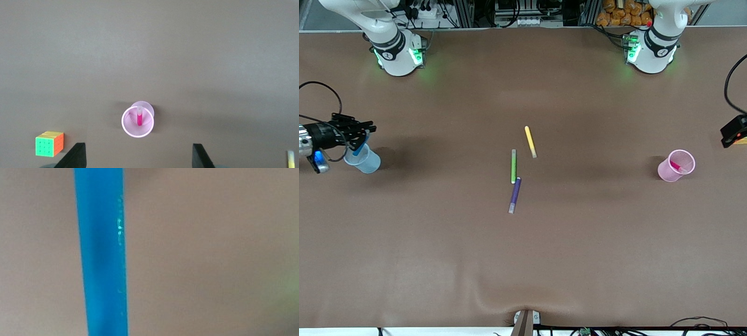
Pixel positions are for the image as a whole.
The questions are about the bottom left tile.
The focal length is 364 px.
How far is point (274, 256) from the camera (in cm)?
46.1
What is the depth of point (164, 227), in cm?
39.6
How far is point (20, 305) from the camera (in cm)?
51.9
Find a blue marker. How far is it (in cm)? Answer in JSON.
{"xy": [97, 221], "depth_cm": 9.9}
